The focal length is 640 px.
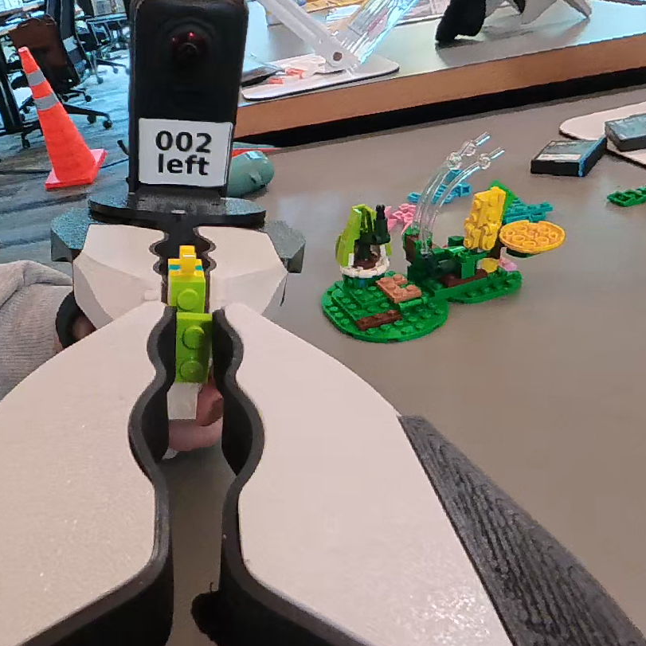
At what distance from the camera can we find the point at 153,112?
0.849 ft

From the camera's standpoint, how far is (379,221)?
0.360m

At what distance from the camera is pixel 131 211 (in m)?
0.234

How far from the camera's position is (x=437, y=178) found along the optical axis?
0.372 metres

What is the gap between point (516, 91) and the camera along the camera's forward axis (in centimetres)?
74.0

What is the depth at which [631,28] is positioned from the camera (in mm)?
723

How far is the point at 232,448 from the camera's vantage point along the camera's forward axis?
0.337 feet

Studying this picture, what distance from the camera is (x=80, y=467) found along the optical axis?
80 mm

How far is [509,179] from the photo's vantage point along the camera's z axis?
543 mm
